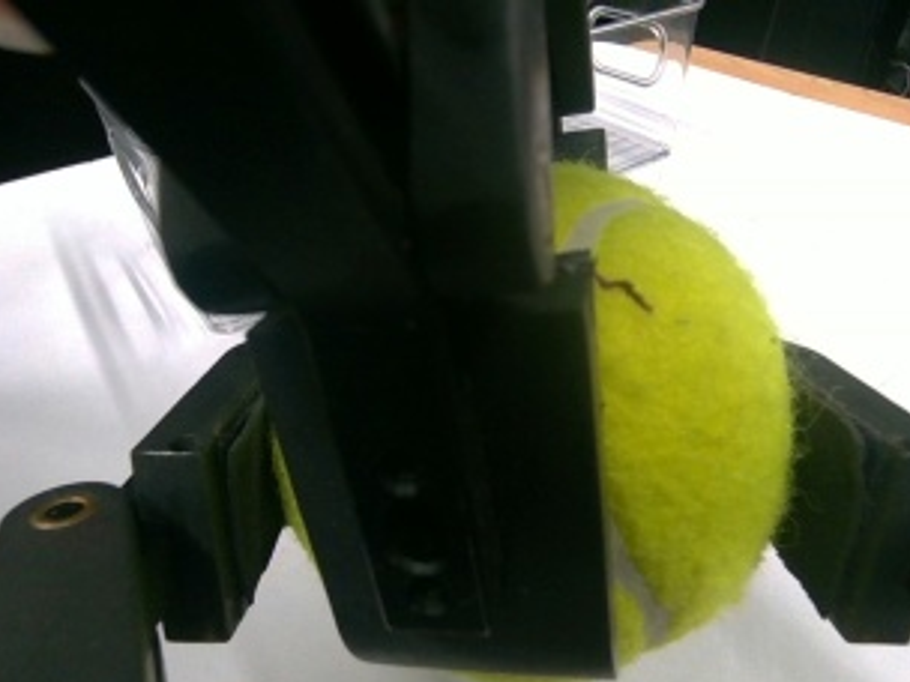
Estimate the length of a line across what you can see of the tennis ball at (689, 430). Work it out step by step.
Physical size: about 4.6 cm
Edges: (655, 196), (716, 611)
Apparent size = sqrt((716 - 655)^2 + (611 - 196)^2) = 419 px
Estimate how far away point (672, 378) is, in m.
0.064
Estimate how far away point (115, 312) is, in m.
0.249
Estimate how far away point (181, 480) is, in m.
0.068
